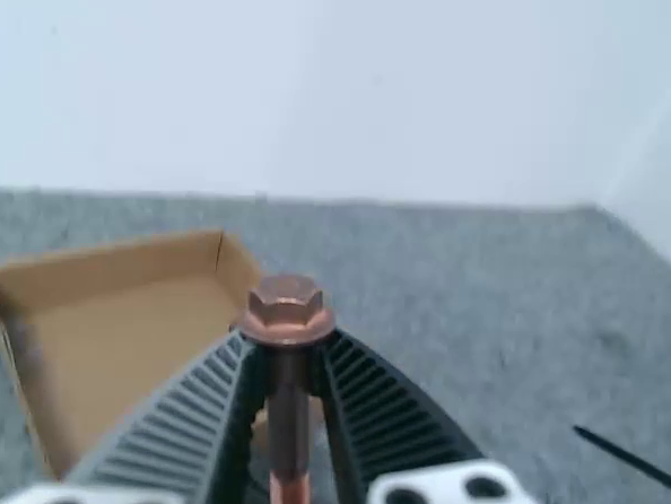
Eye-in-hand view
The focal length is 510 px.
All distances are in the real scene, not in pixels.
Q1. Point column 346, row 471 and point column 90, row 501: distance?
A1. 3.8 centimetres

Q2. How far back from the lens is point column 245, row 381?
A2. 10.0 centimetres

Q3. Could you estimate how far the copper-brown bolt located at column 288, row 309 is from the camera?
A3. 11.1 centimetres

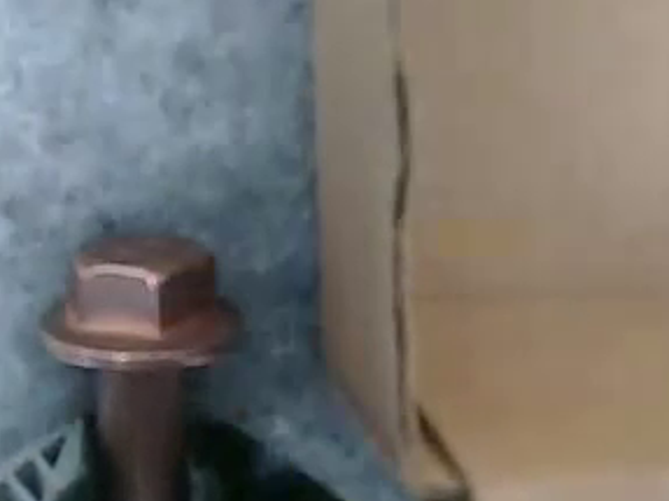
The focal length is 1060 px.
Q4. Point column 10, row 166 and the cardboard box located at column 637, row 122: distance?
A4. 7.0 centimetres

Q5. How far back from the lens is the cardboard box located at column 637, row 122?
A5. 12.7 centimetres

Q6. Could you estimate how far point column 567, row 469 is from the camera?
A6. 9.2 centimetres

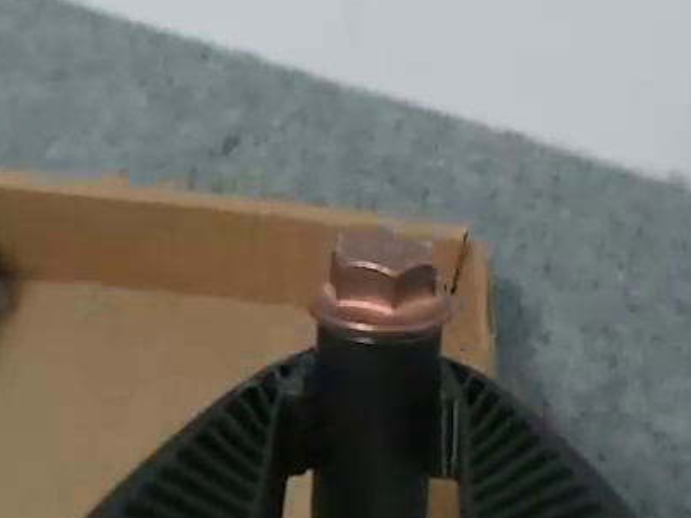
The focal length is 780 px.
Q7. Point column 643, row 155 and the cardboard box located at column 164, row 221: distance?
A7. 22.6 centimetres

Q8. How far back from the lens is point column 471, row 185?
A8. 33.8 centimetres

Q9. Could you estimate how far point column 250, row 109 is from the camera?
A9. 36.0 centimetres

